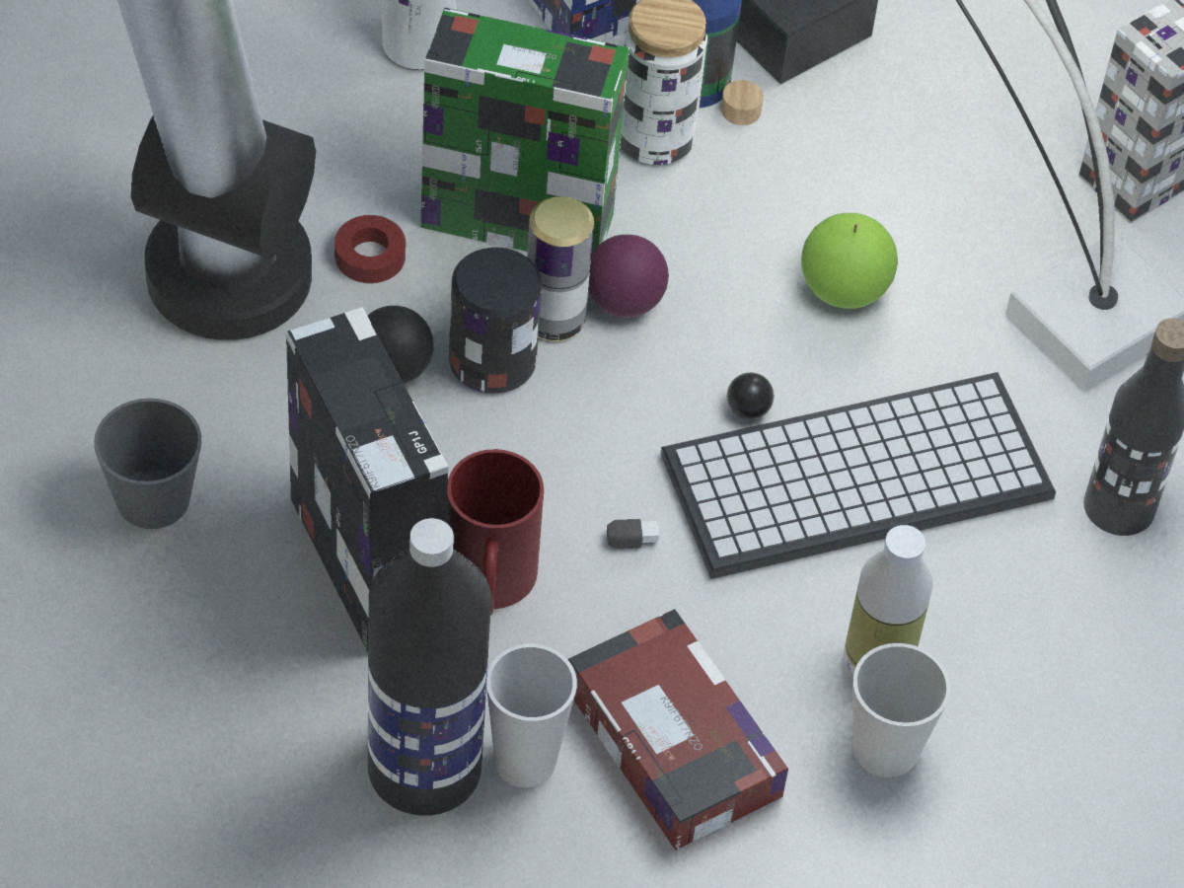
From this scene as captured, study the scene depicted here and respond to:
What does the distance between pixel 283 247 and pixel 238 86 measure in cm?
22.5

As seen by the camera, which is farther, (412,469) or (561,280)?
(561,280)

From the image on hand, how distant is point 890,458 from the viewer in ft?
8.93

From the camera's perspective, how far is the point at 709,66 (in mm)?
2918

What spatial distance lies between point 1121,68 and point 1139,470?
0.38 metres

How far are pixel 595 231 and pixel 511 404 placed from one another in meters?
0.17

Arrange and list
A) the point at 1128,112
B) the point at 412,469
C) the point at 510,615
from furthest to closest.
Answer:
the point at 1128,112
the point at 510,615
the point at 412,469

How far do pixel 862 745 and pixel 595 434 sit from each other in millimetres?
377

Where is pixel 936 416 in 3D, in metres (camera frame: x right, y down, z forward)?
(0.288, -0.023, 2.746)

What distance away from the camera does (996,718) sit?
259.3 centimetres

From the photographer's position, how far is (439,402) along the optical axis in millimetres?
2747

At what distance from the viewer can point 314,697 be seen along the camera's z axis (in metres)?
2.57

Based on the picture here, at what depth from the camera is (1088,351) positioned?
2776mm

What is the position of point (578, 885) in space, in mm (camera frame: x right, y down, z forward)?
(-10, 333, 2484)

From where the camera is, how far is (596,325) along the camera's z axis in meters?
2.81

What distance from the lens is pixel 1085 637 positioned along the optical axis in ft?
8.67

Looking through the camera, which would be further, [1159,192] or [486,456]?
[1159,192]
